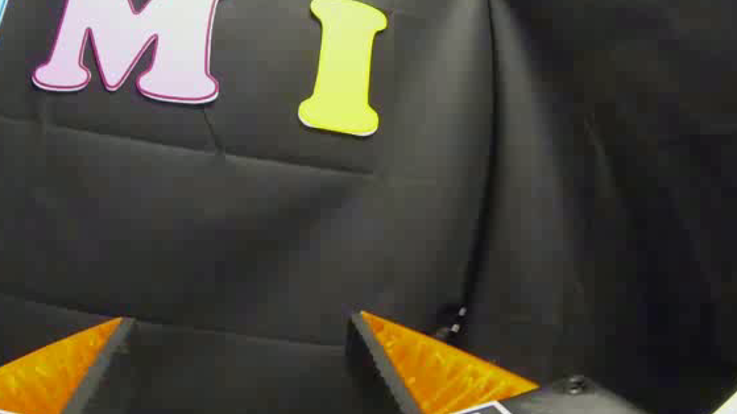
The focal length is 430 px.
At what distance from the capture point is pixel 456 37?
875 millimetres

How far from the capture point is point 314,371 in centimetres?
75.7

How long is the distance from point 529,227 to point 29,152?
929 mm

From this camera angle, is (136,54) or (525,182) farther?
(525,182)

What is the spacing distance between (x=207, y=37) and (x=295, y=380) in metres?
0.75

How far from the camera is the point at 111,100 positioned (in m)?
0.63

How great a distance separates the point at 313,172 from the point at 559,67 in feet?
1.77

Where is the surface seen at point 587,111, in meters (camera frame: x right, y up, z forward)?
(0.415, 0.174, 0.710)

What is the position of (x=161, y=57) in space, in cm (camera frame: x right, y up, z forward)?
(-36.4, 30.6, 66.5)

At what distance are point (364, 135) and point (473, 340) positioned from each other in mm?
524

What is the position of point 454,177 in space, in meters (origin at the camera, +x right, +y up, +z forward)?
(0.175, 0.063, 0.863)

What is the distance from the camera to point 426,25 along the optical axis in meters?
0.86

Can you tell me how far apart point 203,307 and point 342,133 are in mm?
435

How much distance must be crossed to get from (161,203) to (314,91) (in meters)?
0.36

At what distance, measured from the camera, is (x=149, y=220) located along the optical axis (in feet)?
2.16

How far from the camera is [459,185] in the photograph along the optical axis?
0.87m

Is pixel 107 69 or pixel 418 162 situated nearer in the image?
pixel 107 69

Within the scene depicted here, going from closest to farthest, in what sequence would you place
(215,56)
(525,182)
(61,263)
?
1. (61,263)
2. (215,56)
3. (525,182)

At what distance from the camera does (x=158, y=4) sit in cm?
66.0

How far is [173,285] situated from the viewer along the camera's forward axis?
26.48 inches

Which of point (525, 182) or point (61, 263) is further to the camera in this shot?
point (525, 182)

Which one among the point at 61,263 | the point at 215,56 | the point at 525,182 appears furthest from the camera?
the point at 525,182

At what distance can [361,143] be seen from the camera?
79.8 centimetres
